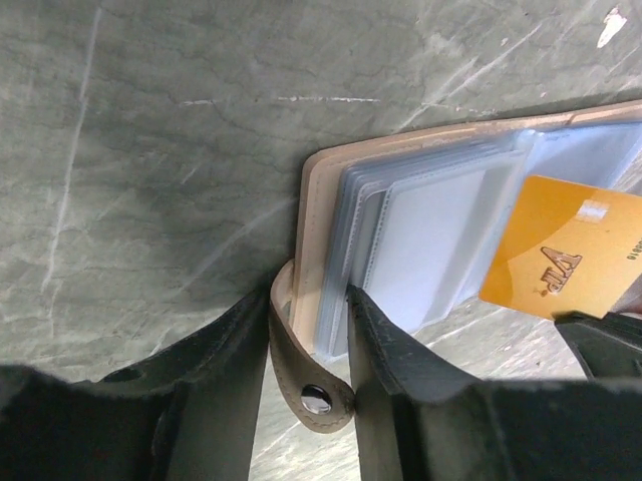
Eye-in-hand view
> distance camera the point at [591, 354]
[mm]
206 mm.
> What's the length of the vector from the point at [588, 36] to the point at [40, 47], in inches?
5.9 in.
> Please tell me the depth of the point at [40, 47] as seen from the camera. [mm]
75 mm.
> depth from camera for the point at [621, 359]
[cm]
19.9 cm.
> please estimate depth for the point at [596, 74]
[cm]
15.0 cm.
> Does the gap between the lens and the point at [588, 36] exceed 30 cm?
No.
